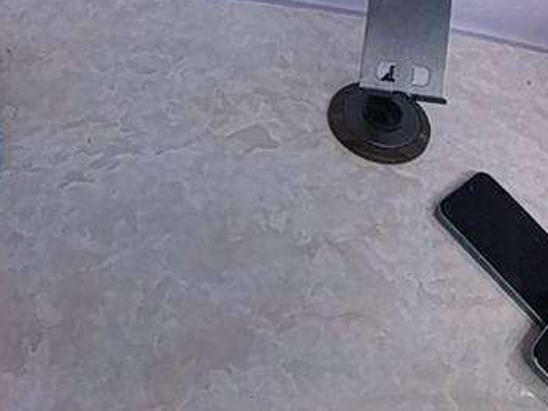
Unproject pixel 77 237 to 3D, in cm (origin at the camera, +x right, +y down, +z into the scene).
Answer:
(-14.1, 2.4, 38.7)

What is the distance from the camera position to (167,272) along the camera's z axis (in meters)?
0.383

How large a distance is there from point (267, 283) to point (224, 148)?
123mm

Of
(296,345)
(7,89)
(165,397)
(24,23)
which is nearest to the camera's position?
(165,397)

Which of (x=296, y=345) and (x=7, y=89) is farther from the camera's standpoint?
(x=7, y=89)

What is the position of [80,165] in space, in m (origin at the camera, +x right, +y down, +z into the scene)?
(-0.152, -0.030, 0.422)

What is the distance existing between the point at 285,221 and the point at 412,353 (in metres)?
0.134

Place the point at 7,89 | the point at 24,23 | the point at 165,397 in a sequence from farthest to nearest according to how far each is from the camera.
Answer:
the point at 24,23
the point at 7,89
the point at 165,397

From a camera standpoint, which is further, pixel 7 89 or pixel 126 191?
pixel 7 89

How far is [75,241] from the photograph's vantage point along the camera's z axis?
1.264 feet

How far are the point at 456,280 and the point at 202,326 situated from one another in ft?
0.631

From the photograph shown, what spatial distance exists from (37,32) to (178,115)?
0.181m

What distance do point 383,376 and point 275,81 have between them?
27.7 cm

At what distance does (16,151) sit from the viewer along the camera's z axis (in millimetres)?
420

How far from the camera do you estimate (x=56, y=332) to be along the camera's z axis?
0.346 metres

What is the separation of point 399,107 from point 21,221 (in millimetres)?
329

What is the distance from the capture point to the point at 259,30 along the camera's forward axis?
1.771 ft

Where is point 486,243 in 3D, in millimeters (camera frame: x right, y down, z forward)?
(168, 31, 423)

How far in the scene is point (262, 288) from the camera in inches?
15.22

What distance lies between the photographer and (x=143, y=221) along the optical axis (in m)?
0.403

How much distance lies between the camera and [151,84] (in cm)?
47.9

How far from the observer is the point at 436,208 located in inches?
17.24

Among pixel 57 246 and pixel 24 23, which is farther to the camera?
pixel 24 23
